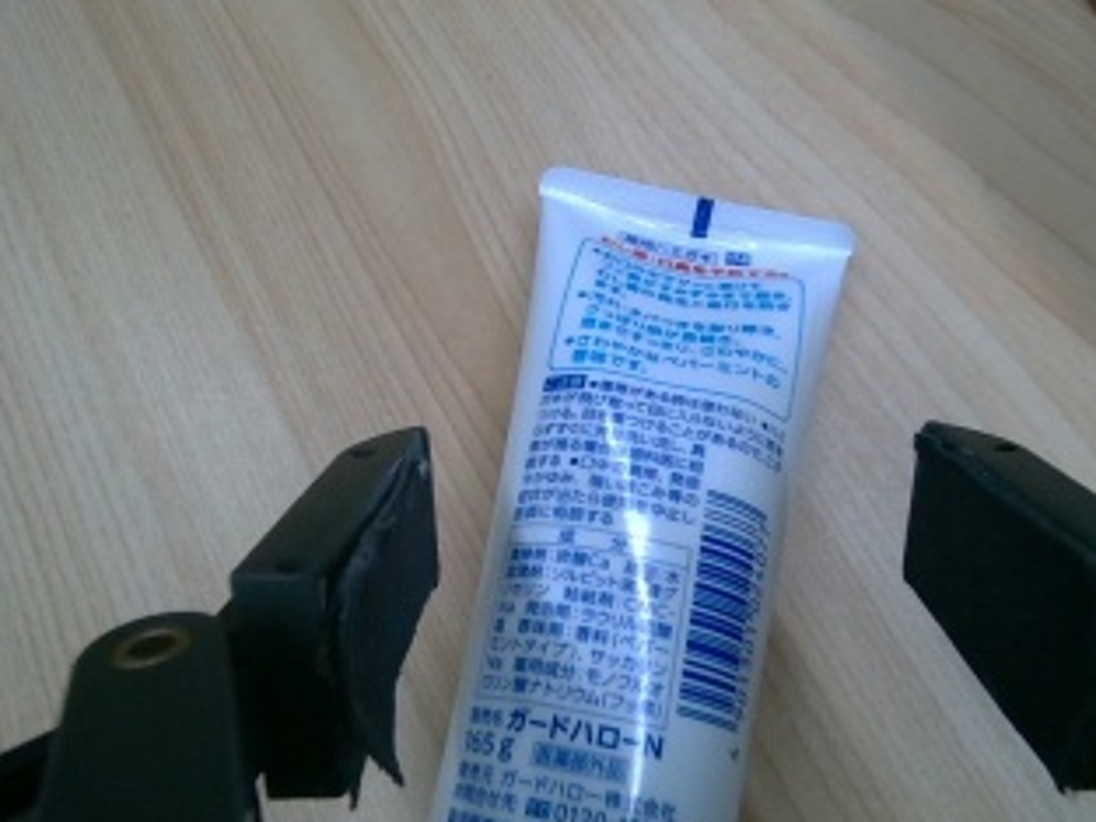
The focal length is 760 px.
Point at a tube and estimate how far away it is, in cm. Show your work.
Pixel: (653, 435)
Edges: (499, 502), (775, 550)
Size in pixels = √((775 - 499)² + (550 - 502)²) = 280 px
Actual size ≈ 4.2 cm
Distance from the camera = focal length · actual size / size in pixels = 760 · 4.2 / 280 = 11.4 cm
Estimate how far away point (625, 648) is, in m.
0.103
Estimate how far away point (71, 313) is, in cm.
14.9
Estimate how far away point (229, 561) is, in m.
0.134
